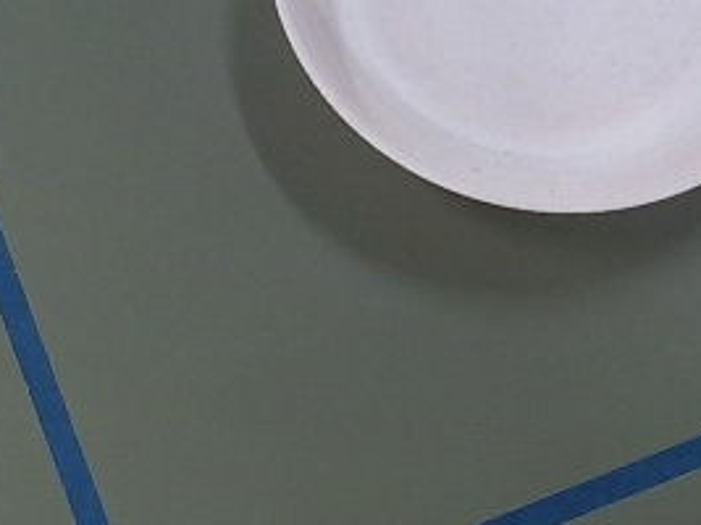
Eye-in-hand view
1. From where this photo was taken, how far away is the point at x=108, y=413?
40.9 cm
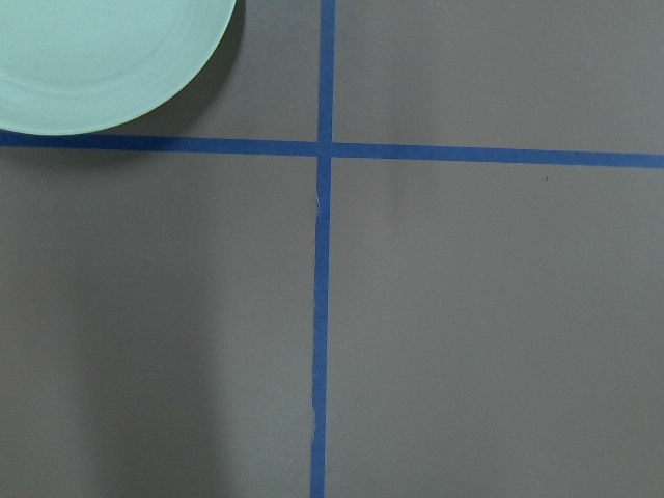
2. From where this photo was taken, how far away is the point at x=264, y=471?
34.5 cm
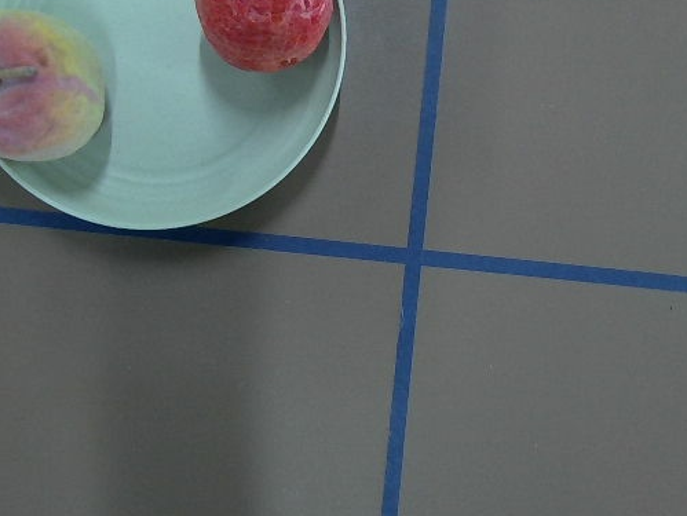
3. From where this photo was taken, how far away is the point at x=496, y=319?
40.2 cm
